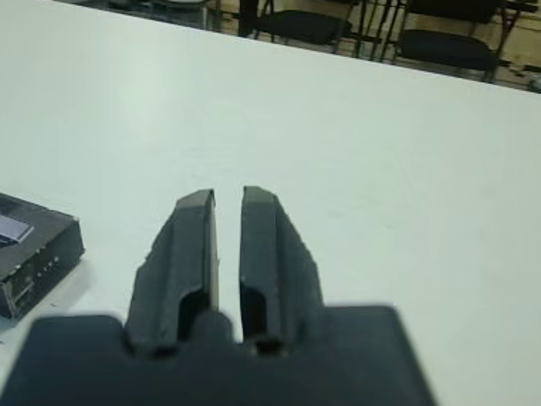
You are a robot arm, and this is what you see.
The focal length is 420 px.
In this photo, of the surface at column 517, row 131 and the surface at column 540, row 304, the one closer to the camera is the surface at column 540, row 304.
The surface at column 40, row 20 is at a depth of 24.5 inches.
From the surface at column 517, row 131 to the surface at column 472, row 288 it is 11.0 inches.
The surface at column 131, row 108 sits 15.9 inches from the camera.
